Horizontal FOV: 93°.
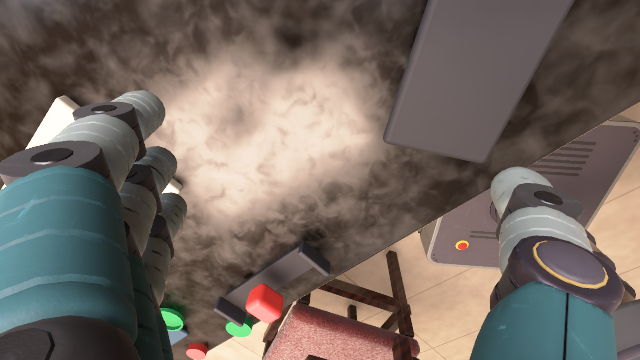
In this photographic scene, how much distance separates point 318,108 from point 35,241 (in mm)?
368

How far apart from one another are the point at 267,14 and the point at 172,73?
14.9 cm

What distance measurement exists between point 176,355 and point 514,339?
0.876m

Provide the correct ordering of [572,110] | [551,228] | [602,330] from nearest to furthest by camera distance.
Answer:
[602,330] → [551,228] → [572,110]

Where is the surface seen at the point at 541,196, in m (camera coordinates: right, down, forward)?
(0.116, 0.009, 0.159)

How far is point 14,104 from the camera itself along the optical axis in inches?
17.18

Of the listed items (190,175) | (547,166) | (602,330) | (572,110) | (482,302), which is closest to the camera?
(602,330)

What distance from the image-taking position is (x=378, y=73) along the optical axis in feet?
1.264

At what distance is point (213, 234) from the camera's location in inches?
21.35

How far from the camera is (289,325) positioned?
1091 mm

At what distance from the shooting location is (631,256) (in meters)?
1.503

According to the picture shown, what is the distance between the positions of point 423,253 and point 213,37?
4.852 feet

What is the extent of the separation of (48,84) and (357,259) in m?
0.537

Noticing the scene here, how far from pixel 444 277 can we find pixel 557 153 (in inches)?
36.66

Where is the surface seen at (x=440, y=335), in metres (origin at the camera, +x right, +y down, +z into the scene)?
(0.758, 0.979, 1.917)

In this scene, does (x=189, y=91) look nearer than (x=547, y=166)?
Yes

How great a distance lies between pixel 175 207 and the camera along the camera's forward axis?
0.212 meters

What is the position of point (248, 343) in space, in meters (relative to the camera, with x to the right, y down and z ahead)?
(-0.490, 1.121, 2.089)

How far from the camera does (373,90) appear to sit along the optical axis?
1.300 ft

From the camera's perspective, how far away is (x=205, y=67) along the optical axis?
15.51 inches

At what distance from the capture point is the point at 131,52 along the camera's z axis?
39.0 cm

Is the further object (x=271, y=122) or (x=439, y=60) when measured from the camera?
(x=271, y=122)

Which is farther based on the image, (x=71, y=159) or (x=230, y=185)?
(x=230, y=185)
